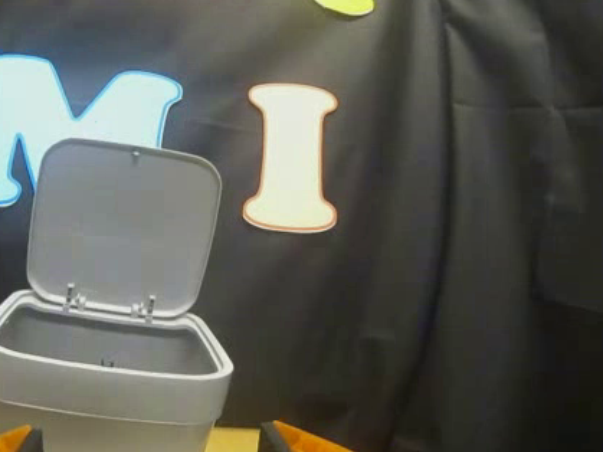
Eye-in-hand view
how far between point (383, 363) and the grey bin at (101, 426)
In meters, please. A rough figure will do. 0.70 m or so.
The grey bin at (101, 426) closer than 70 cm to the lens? yes
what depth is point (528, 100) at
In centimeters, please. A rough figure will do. It's about 83 cm away.
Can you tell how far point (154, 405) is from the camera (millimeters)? Approximately 295 mm.
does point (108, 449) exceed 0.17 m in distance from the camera yes
